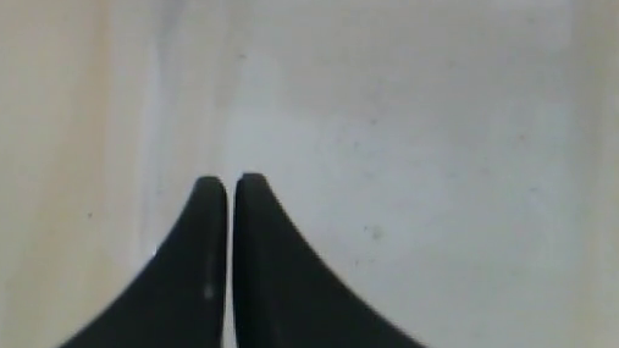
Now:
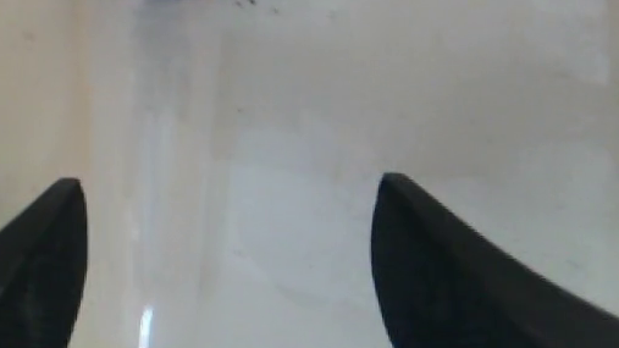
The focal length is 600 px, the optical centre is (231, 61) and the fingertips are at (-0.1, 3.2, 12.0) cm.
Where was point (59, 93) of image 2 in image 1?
[83, 37]
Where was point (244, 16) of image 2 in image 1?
out of view
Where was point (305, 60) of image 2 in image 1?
[304, 10]
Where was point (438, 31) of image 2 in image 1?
out of view
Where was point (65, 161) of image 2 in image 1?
[85, 103]
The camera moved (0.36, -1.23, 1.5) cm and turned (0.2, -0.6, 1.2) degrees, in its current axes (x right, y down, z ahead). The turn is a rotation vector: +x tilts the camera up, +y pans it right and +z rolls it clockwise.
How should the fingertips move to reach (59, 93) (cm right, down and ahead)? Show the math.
Same point in image 1: (83, 37)
Lens distortion: small
Corrected for the turn = (83, 37) rotated by (-0.2, 0.6, -1.2) degrees = (89, 42)
Shift in y = 42 - 93 = -51 px
Pixels from centre = 42 - 61 = -19 px
Depth = (focal length · move down - pixels from centre · move ahead) / shift = (600 · (-1.23) - (-19) · 1.5) / (-51) = (-738 - (-28.5)) / (-51) = -709.5 / (-51) = 13.9 cm
Right of the camera = (x - centre x) · depth / focal length = (59 - 231) · 13.9 / 600 = -4.0 cm
Down from the camera = (y - centre y) · depth / focal length = (93 - 61) · 13.9 / 600 = 0.7 cm
From the fingertips = (right, down, depth) - fingertips = (-4.0, 0.7, 13.9) - (-0.1, 3.2, 12.0) = (-3.9, -2.5, 1.9) cm
Between the fingers? no
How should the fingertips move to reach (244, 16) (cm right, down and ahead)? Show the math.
Same point in image 1: out of view, so can't triangulate
Depth ≈ 13.9 cm
Right of the camera = (x - centre x) · depth / focal length = (244 - 231) · 13.9 / 600 = 0.3 cm
Down from the camera = (y - centre y) · depth / focal length = (16 - 61) · 13.9 / 600 = -1.0 cm
From the fingertips = (right, down, depth) - fingertips = (0.3, -1.0, 13.9) - (-0.1, 3.2, 12.0) = (0.4, -4.2, 1.9) cm
Between the fingers? no
